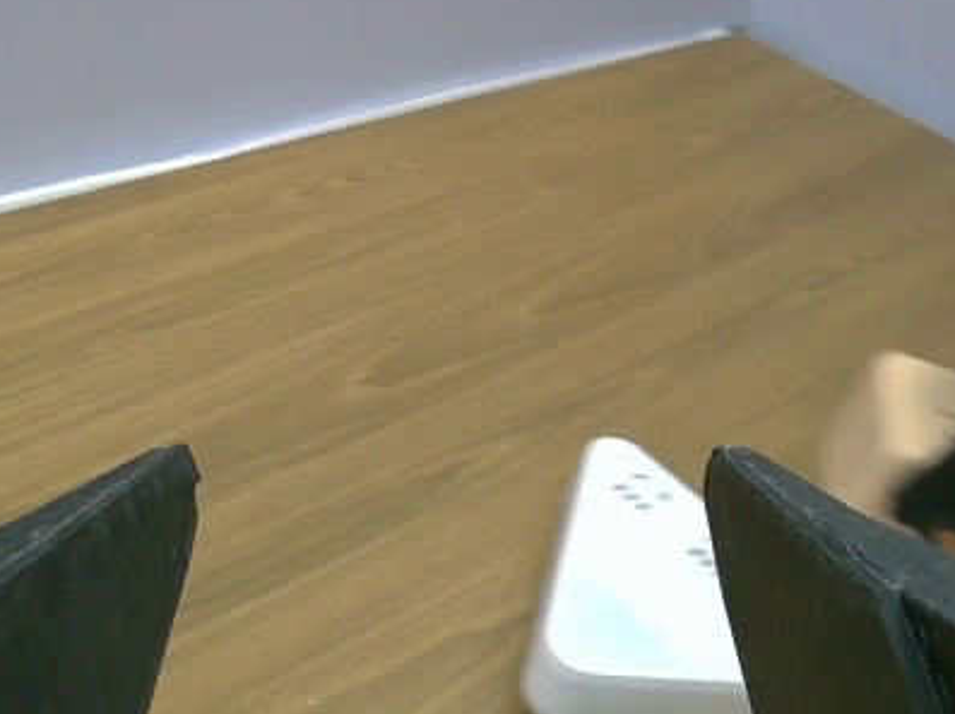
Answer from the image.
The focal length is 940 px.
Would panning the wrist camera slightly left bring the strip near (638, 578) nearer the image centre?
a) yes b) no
b
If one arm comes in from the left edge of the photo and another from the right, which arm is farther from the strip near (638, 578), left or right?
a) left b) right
a
